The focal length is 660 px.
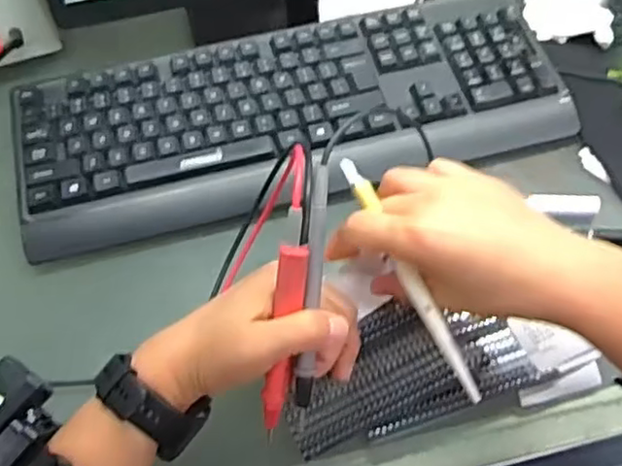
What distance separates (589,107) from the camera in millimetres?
551

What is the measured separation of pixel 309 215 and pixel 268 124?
19.2cm

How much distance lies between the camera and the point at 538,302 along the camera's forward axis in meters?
0.318

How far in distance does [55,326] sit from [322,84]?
0.988 ft

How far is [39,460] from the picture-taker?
0.338 metres

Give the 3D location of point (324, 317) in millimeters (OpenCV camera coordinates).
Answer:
(7, 44, 342)

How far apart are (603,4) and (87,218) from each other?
0.475 m

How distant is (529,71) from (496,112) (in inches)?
1.85

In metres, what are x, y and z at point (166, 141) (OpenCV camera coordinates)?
(-0.111, -0.071, 0.512)

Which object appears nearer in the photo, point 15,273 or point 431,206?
point 431,206

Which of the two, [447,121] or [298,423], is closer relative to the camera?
[298,423]

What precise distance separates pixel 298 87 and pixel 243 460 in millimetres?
289

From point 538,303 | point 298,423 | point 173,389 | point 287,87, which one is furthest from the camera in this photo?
point 287,87

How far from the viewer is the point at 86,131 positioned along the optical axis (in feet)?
1.696

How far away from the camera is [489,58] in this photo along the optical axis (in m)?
0.546

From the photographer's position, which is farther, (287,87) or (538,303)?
(287,87)

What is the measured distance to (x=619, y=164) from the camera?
51.9 cm

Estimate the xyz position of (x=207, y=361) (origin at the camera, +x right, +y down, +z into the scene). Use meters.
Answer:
(-0.055, 0.068, 0.348)

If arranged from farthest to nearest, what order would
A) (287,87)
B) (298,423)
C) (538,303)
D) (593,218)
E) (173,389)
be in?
(287,87) > (593,218) > (298,423) > (173,389) > (538,303)

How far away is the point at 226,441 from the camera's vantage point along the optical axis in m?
0.411

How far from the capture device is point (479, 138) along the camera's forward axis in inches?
20.64

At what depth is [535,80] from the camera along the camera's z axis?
53.5 cm

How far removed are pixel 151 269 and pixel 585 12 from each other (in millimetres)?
461
